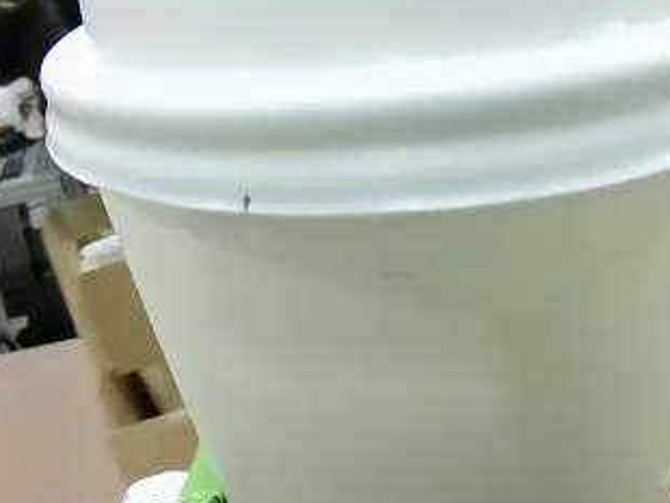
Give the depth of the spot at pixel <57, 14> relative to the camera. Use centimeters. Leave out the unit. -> 46.3
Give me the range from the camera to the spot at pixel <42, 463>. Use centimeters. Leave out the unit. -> 78.2
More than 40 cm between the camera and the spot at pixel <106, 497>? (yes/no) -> Yes
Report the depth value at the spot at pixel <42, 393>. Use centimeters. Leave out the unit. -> 89.8
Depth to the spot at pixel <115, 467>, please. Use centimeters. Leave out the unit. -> 76.9
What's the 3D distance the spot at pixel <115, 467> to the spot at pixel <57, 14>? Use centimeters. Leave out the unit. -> 48.1
